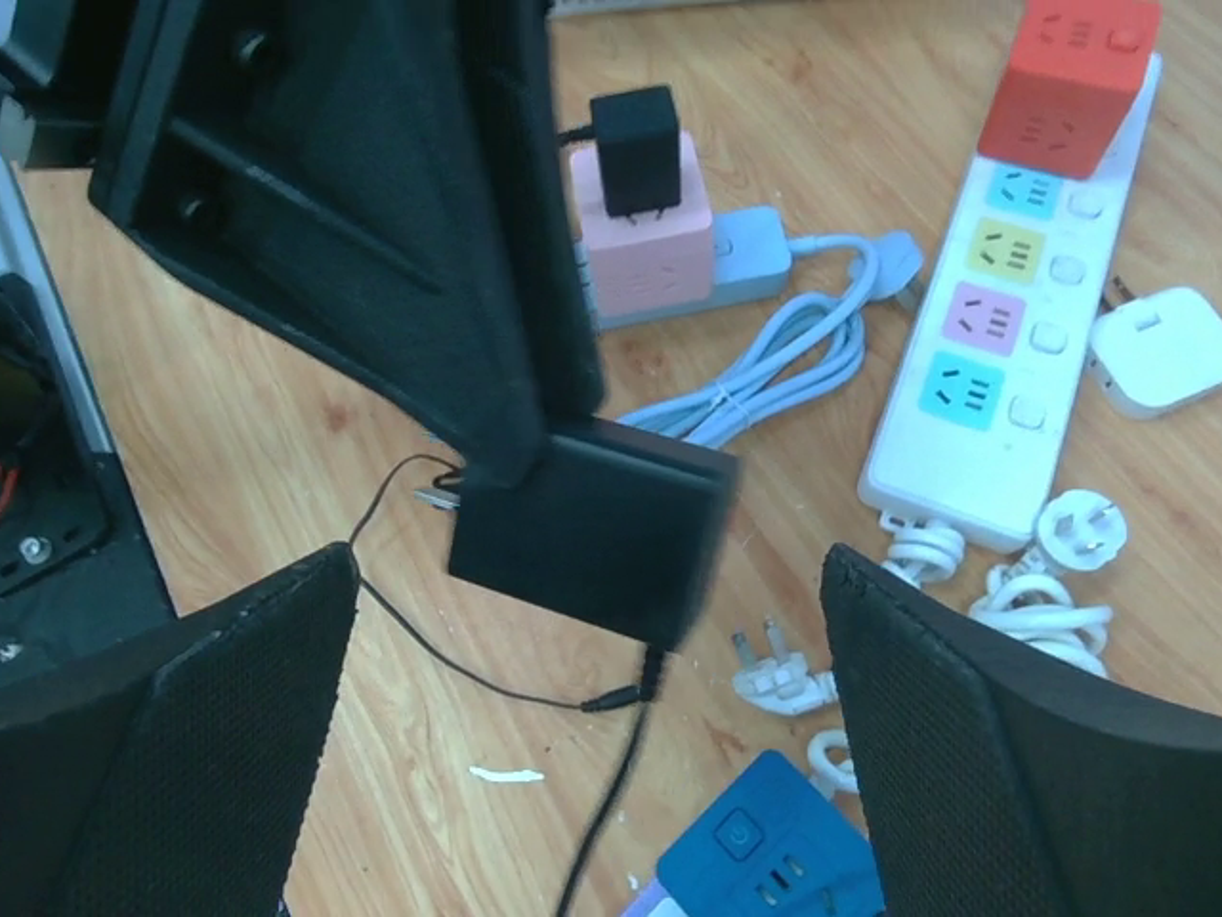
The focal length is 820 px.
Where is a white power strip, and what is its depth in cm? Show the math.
Pixel: (984, 390)
Edges: (940, 255), (1097, 310)
Span in pixels = √((1097 − 940)² + (310 − 255)²) = 166 px
Physical span ≈ 7.8 cm
Distance from the camera = focal length × physical span ÷ span in pixels = 820 × 7.8 ÷ 166 = 38.5 cm
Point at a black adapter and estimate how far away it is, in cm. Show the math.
Pixel: (636, 115)
Edges: (629, 92), (650, 211)
Span in pixels = √((650 − 629)² + (211 − 92)²) = 121 px
Physical span ≈ 5.1 cm
Distance from the camera = focal length × physical span ÷ span in pixels = 820 × 5.1 ÷ 121 = 34.6 cm
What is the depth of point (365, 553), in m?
0.42
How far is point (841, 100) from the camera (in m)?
0.50
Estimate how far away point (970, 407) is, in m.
0.38
